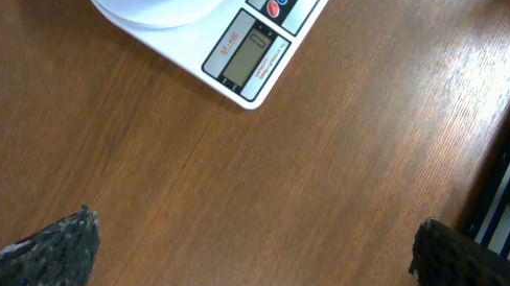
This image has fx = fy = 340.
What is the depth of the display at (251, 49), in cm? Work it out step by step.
Physical size ≈ 5.2 cm
Opposite edges: (231, 80), (263, 33)
Apparent size = √((263 - 231)² + (80 - 33)²) = 57 px
Distance from the camera = focal length × physical size / apparent size = 340 × 5.2 / 57 = 31.0 cm
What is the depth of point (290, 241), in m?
0.31
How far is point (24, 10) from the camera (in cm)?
31.8
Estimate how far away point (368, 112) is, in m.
0.33
